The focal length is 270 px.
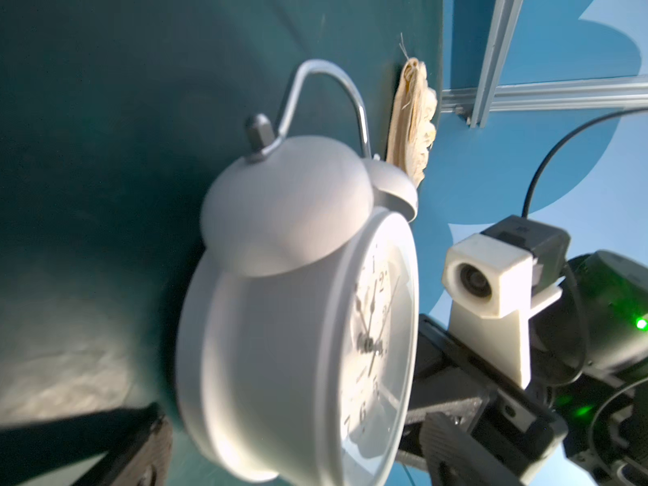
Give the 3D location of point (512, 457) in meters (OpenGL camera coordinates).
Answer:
(0.100, -0.107, -0.149)

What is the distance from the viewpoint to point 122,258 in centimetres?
6.6

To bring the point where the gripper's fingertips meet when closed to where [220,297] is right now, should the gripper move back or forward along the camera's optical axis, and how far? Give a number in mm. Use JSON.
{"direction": "back", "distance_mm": 18}

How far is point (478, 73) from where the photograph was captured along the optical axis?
0.54 meters

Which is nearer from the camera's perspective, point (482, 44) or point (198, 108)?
point (198, 108)

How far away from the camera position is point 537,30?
17.68 inches

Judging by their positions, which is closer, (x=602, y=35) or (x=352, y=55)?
(x=352, y=55)

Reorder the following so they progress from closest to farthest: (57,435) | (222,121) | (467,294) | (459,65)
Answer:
(57,435) → (222,121) → (467,294) → (459,65)

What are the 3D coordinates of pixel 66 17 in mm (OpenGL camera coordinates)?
(-50, 41, -50)

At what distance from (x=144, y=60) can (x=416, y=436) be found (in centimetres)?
18.7

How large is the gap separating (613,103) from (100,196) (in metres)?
0.76

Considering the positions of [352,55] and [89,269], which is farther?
[352,55]

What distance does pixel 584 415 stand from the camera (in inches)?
7.34

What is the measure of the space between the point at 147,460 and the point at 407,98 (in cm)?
30.9

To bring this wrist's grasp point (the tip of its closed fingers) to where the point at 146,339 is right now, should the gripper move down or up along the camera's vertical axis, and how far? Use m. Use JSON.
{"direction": "up", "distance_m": 0.029}

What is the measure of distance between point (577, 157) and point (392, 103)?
51.2 cm

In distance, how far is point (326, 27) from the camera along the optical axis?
138 millimetres

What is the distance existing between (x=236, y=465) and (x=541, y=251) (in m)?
0.15

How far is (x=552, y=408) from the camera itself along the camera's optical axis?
199mm

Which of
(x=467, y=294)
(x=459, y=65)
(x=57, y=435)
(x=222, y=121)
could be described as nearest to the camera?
(x=57, y=435)

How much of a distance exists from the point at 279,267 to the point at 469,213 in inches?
25.74

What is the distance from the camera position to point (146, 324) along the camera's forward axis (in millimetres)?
75

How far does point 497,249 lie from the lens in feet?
0.44

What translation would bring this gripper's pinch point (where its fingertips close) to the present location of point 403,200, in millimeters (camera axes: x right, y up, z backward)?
(40, 71, -20)

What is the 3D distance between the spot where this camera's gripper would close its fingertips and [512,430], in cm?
13.5

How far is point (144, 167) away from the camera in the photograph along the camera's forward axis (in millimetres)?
68

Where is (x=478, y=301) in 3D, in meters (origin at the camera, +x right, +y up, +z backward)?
(0.071, -0.026, -0.134)
